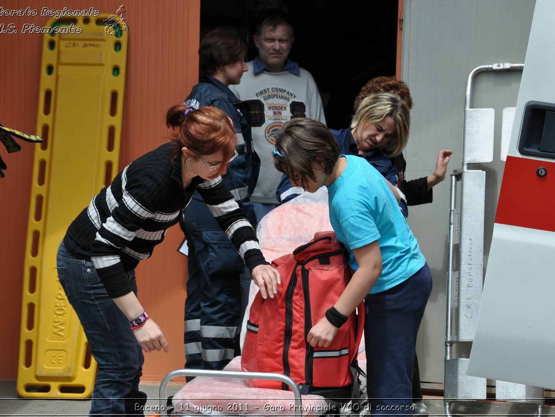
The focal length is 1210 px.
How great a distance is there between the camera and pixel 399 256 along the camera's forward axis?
15.5 ft

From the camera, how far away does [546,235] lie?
180 inches

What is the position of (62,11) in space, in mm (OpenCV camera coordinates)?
(-1401, -1284, 7896)

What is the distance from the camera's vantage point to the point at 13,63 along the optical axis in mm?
7918

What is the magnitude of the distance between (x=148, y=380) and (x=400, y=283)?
372 centimetres

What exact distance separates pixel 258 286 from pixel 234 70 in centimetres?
282

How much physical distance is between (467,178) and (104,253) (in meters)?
3.32

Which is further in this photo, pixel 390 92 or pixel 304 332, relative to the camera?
pixel 390 92

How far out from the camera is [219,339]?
6843 mm

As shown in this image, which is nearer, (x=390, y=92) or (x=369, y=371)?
(x=369, y=371)

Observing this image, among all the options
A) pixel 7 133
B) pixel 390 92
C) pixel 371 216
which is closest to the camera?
pixel 371 216

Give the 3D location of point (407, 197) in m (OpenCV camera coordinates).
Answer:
(0.77, -0.06, 7.13)

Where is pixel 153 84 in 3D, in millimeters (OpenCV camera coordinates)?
(-810, -808, 7908)

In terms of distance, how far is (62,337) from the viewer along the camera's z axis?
7.38 metres

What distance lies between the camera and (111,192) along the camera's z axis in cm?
477

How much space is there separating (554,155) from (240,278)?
3.49 m

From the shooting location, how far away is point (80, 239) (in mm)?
4838

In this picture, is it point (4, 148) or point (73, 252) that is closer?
point (73, 252)

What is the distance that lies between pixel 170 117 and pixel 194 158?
1.19ft

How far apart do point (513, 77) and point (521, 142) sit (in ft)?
9.13

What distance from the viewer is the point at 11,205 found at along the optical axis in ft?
26.1

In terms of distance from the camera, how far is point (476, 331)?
4783 millimetres

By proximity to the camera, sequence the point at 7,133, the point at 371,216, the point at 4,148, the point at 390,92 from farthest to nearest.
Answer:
the point at 4,148
the point at 390,92
the point at 7,133
the point at 371,216
